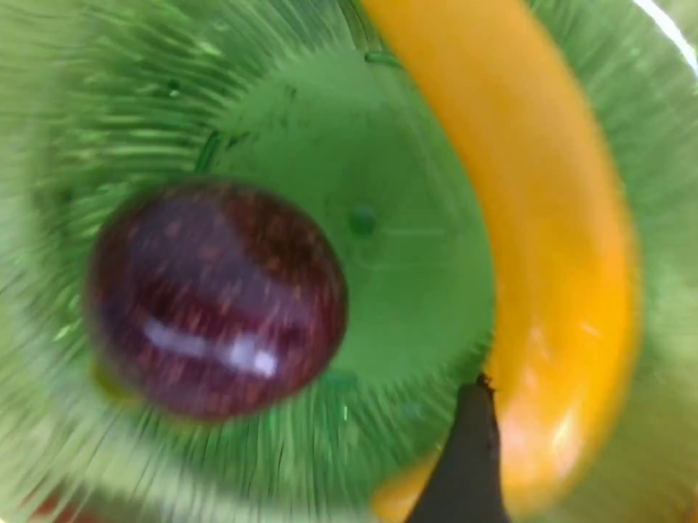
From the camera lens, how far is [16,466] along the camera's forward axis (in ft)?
0.609

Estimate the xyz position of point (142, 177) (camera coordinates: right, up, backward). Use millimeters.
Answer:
(-61, 25, -201)

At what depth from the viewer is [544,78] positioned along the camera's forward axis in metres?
0.138

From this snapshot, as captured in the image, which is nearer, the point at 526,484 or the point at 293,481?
the point at 526,484

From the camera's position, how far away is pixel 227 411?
0.515 ft

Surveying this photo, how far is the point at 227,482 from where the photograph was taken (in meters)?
0.205

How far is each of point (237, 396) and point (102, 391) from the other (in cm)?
6.9

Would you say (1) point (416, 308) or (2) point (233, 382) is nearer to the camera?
(2) point (233, 382)

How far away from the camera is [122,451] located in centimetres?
20.0

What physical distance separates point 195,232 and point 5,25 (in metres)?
0.078

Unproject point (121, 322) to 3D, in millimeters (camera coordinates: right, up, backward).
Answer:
(-50, -14, -150)

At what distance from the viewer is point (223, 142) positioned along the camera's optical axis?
204 mm

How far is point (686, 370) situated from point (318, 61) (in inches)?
5.63

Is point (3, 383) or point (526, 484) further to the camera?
point (3, 383)

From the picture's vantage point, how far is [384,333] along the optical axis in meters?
0.208

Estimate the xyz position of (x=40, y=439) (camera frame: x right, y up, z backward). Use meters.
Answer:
(-0.086, -0.050, -0.191)

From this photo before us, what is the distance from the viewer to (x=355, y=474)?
0.206 meters

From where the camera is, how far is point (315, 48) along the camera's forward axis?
20.0cm

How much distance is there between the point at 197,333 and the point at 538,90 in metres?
0.090

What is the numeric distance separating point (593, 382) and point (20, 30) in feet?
0.544

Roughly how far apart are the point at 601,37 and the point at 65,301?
0.572ft
